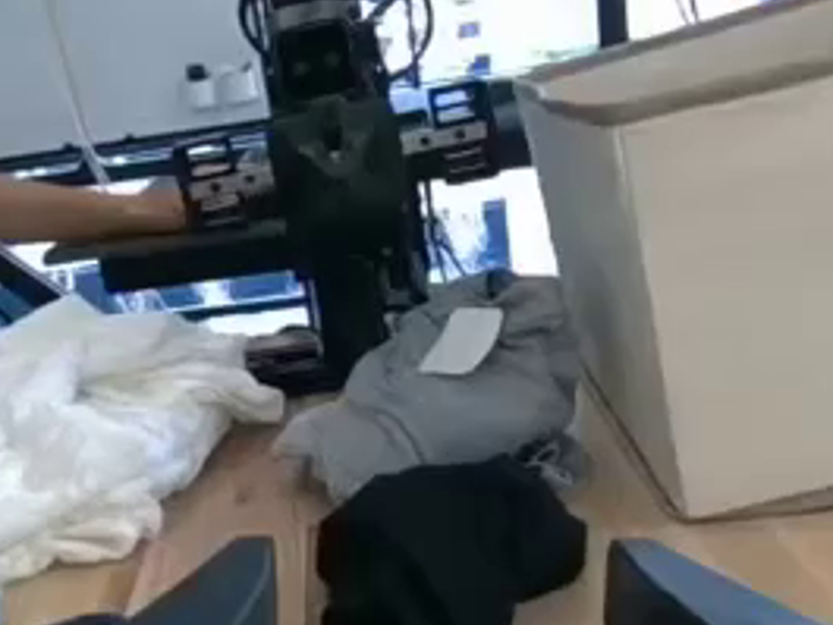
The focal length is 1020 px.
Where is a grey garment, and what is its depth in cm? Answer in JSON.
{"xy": [416, 419], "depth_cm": 52.8}
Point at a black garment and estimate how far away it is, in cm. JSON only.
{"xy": [457, 541], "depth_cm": 41.2}
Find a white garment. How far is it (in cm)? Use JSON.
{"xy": [92, 403], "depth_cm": 60.8}
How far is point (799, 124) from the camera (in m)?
0.42
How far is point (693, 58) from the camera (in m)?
0.68
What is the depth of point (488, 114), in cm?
58.3
